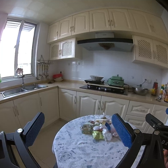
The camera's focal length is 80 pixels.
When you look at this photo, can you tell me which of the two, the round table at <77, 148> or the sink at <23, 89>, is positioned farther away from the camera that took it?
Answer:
The farther one is the sink.
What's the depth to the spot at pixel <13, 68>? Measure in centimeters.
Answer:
Close to 115.6 centimeters.
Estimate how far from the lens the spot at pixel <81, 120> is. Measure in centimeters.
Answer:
Approximately 57.9 centimeters.
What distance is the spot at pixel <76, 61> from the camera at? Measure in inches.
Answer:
Maybe 74.0 inches.
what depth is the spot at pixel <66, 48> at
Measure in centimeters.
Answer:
Roughly 160.3 centimeters.
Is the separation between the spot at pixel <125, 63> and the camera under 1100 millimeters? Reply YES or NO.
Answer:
NO.
